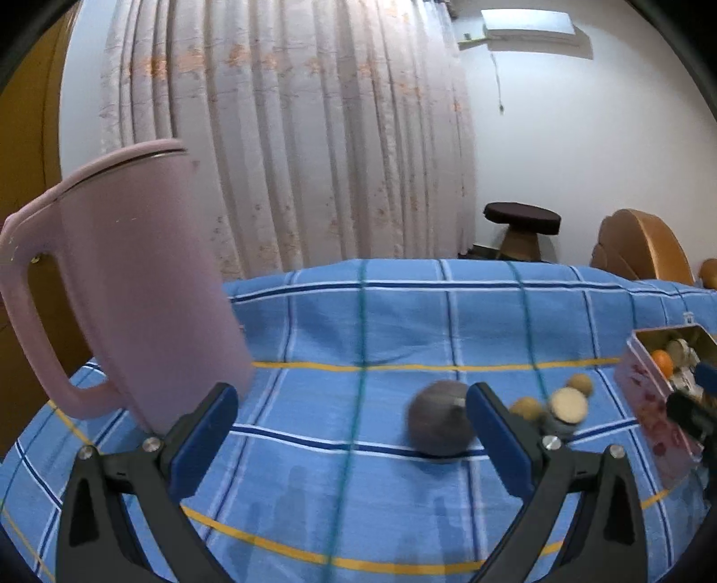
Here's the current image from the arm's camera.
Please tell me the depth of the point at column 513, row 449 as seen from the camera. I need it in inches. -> Looks like 2.6 in.
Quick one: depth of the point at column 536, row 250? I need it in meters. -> 1.659 m or so.
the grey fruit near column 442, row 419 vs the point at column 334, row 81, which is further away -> The farther one is the point at column 334, row 81.
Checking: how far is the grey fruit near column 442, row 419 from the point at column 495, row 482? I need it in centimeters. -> Straight line: 6.2 cm.
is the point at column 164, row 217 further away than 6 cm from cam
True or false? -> True
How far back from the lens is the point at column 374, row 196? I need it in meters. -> About 1.171 m from the camera.
